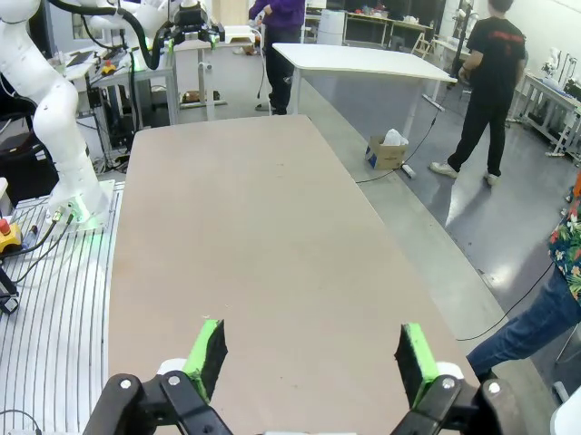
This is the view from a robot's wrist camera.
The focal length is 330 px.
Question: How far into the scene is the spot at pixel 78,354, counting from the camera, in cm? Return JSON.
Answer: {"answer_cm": 58}

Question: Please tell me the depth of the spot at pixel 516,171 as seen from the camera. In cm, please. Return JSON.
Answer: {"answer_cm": 291}

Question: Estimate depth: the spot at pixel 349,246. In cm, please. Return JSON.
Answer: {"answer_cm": 68}

